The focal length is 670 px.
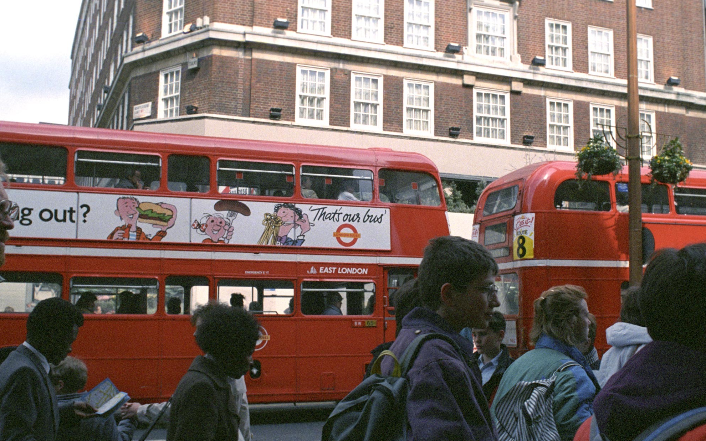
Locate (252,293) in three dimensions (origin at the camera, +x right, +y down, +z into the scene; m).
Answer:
(-1.66, 1.21, 10.89)

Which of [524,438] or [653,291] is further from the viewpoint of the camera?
[524,438]

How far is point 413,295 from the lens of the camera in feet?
12.9

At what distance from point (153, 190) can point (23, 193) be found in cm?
191

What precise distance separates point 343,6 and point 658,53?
517 inches

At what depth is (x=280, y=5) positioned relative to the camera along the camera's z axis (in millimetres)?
21494

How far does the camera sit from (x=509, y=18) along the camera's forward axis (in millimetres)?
24682

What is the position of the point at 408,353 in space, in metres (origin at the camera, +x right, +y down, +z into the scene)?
(0.19, 0.47, 2.33)

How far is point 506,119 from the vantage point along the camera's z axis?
23.9 meters

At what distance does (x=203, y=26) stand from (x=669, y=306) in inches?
820

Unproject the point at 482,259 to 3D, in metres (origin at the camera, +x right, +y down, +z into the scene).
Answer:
(0.49, 0.15, 2.60)

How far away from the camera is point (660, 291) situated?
1.69 metres

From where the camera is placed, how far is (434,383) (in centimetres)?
215

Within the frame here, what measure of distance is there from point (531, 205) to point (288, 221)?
5.03 metres

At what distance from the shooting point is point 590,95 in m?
25.4

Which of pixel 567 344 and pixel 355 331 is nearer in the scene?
pixel 567 344

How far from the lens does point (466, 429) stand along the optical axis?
2116 millimetres

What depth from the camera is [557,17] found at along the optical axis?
25.5 m

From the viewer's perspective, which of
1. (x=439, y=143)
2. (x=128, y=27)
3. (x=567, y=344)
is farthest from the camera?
(x=128, y=27)

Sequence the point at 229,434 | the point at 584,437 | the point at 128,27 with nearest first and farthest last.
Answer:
the point at 584,437, the point at 229,434, the point at 128,27

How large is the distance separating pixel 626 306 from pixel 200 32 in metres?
18.8

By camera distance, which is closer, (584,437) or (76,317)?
(584,437)

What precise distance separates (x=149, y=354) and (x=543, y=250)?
296 inches
